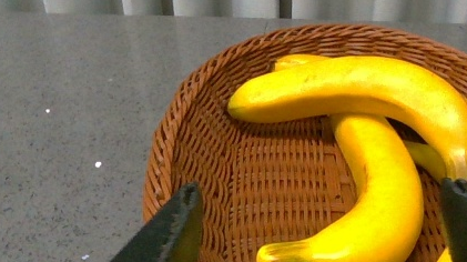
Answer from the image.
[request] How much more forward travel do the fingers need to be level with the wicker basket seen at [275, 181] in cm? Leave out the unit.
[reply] 17.2
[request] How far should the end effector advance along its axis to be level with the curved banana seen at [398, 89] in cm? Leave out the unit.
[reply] 19.0
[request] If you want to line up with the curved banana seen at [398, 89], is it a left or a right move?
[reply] right
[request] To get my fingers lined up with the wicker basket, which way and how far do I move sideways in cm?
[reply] 0.5 left
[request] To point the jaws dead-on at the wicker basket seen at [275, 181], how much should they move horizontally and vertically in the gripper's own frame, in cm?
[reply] 0.5 left, then 14.9 down
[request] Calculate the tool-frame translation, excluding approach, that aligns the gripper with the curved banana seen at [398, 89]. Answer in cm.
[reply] 8.0 right, then 8.2 down
